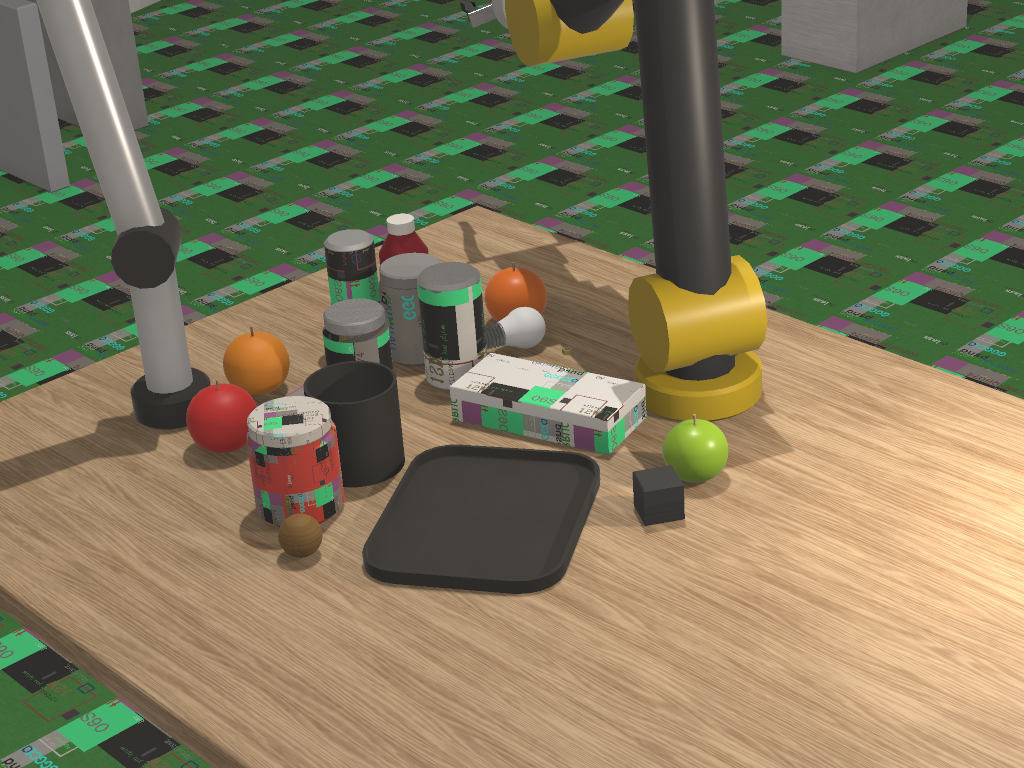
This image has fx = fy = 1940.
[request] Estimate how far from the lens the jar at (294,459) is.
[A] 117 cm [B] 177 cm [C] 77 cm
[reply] [B] 177 cm
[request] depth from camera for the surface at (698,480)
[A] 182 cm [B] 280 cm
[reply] [A] 182 cm
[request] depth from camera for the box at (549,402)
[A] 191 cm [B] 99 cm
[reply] [A] 191 cm
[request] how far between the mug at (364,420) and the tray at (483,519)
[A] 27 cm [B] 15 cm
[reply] [B] 15 cm
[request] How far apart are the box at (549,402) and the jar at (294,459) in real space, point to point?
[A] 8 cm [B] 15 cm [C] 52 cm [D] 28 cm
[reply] [D] 28 cm
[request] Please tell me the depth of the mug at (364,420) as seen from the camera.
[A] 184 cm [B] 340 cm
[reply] [A] 184 cm
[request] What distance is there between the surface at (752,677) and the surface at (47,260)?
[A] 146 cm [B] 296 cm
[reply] [B] 296 cm
